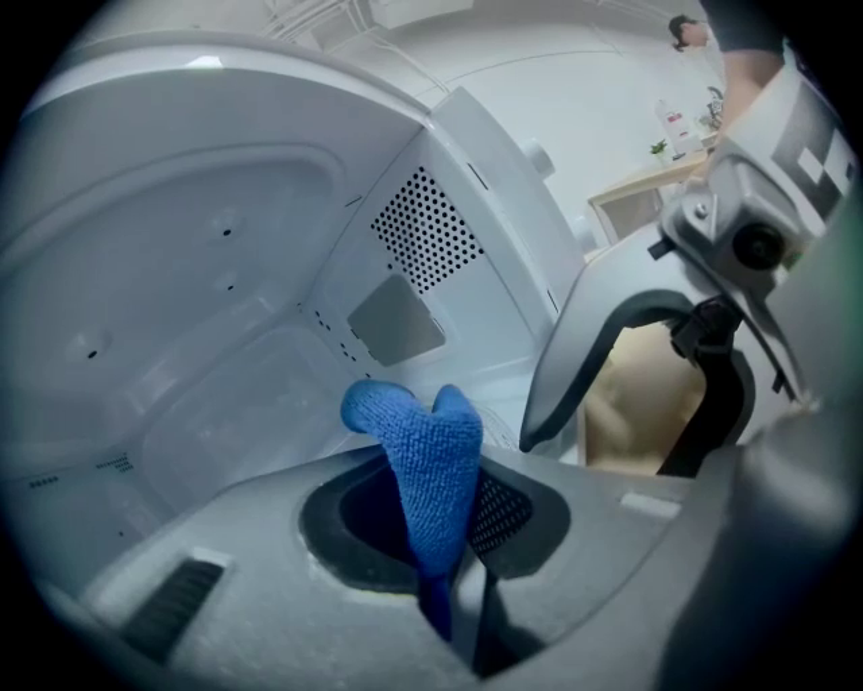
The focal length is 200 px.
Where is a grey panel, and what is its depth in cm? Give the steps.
Pixel: (394, 321)
Endpoints: (371, 293), (415, 356)
Size in pixels = √((415 - 371)² + (356 - 293)²) = 77 px
Physical size ≈ 7.1 cm
Depth = focal length · physical size / size in pixels = 200 · 7.1 / 77 = 18.4 cm
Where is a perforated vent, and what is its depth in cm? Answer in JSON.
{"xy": [429, 234], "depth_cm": 12.2}
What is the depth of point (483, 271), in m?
0.121
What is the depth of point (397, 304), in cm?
16.9
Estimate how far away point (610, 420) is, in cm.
11.9
